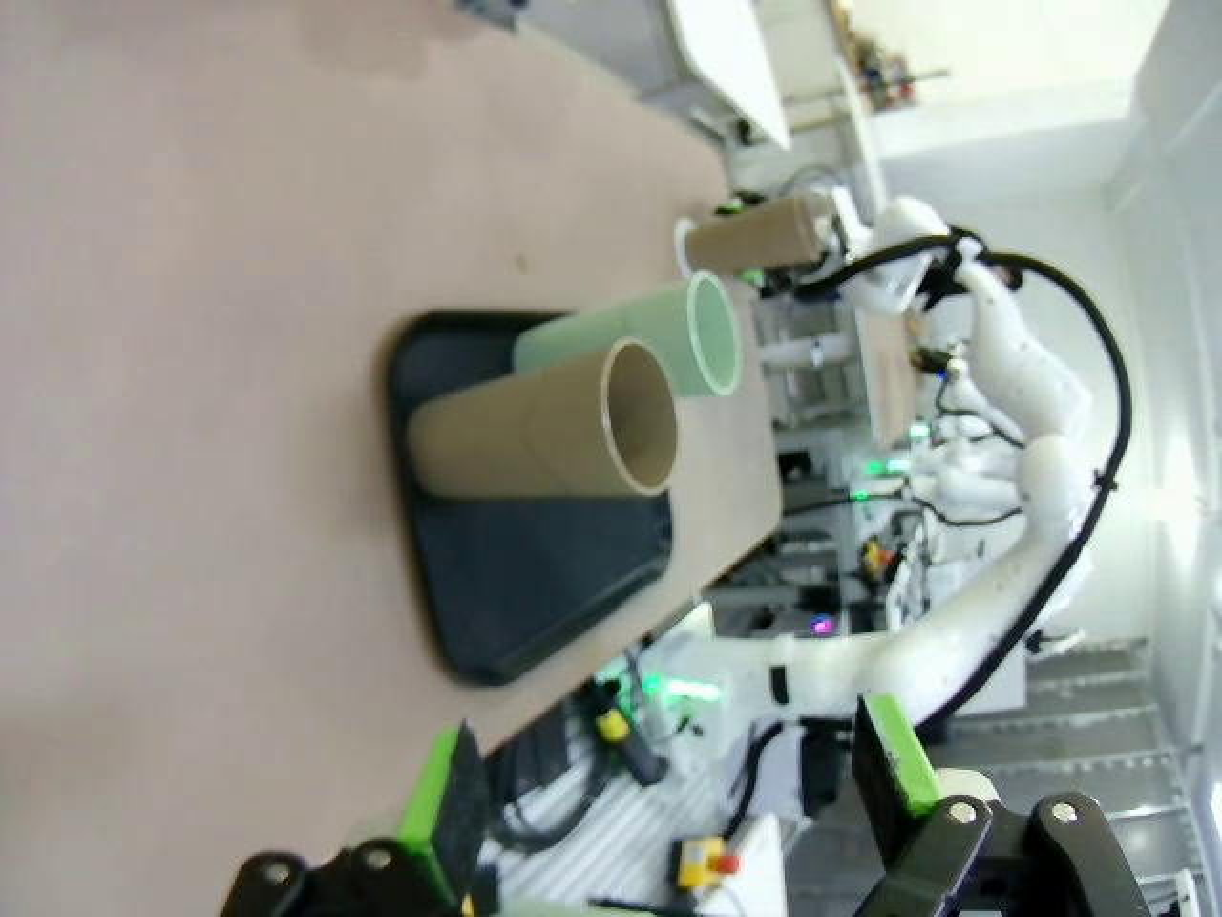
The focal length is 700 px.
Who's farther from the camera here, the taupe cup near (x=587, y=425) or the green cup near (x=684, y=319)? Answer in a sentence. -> It's the green cup.
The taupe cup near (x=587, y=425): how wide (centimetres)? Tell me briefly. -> 7.1 centimeters or so.
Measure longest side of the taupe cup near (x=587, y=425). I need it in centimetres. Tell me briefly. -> Looks like 16.7 centimeters.
